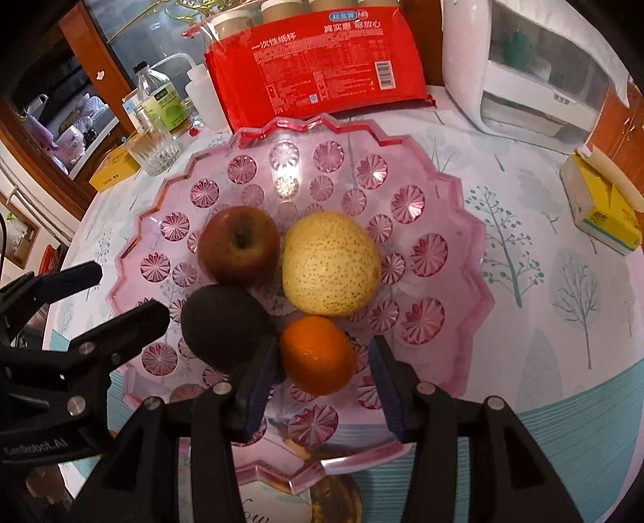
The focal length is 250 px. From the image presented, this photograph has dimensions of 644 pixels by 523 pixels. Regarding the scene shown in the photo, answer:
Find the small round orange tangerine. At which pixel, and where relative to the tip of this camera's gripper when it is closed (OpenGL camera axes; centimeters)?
(317, 354), offset (-0.3, 0.1, 1.9)

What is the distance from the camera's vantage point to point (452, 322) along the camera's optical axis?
0.111 meters

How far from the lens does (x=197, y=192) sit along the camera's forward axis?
0.674 feet

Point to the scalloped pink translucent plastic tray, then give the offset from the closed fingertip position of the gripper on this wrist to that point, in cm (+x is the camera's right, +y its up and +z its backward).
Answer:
(475,289), offset (7.7, 3.0, 2.1)

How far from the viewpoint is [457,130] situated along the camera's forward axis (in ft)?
0.830

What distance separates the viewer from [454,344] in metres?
0.102

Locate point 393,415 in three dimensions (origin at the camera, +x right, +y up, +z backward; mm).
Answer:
(23, -46, -70)

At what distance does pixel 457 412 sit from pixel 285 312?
5.73 inches

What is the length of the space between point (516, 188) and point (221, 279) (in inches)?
12.31

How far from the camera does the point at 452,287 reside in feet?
0.399

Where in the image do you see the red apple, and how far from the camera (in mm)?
[238, 244], 161 mm

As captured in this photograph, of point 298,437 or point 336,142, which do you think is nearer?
point 298,437

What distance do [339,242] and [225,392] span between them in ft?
0.299

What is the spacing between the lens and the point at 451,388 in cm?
8.9

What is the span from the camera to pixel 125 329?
75 mm

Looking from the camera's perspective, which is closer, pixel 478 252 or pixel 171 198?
pixel 478 252

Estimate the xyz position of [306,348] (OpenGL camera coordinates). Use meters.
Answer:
(-0.007, -0.033, -0.112)

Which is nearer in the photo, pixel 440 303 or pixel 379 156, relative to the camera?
pixel 440 303

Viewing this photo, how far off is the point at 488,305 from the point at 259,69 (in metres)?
0.328

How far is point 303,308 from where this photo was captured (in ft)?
0.453
